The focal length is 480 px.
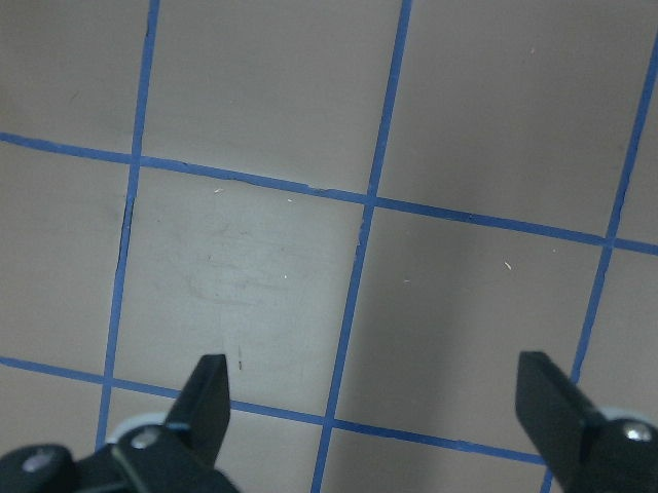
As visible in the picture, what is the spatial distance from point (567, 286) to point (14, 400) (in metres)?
0.595

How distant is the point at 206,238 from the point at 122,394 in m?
0.194

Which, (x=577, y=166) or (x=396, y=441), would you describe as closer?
(x=577, y=166)

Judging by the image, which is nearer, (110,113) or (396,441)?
(110,113)

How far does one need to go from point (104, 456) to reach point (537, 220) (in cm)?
45.5

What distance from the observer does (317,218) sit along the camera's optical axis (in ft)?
1.587

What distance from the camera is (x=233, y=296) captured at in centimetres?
49.6

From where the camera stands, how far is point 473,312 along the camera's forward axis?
490 millimetres

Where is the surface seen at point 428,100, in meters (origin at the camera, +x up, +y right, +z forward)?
(0.141, 0.088, 0.466)

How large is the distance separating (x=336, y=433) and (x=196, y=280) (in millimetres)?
219

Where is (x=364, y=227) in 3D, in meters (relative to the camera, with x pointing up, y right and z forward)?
(0.018, 0.027, 0.483)

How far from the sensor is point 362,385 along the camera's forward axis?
50.3 centimetres

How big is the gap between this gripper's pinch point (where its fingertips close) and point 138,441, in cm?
8.1

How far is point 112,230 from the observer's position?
19.39 inches

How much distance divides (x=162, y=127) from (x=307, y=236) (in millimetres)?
180

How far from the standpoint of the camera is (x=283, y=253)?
48.9cm

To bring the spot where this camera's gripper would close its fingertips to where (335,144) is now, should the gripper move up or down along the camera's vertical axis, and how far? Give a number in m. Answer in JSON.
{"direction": "up", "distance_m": 0.138}

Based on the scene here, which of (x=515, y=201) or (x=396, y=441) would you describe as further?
(x=396, y=441)

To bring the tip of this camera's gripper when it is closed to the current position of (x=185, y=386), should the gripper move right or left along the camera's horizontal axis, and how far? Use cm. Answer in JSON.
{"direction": "left", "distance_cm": 5.0}

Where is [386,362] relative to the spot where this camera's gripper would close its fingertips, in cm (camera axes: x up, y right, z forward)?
(-8.3, 3.9, 34.0)

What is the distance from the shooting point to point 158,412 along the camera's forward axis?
511 mm

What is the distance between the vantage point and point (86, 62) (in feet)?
1.552

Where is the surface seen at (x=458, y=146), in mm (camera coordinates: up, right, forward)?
(97, 118, 471)

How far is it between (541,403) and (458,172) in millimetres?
371

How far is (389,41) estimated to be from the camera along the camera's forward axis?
46.1cm
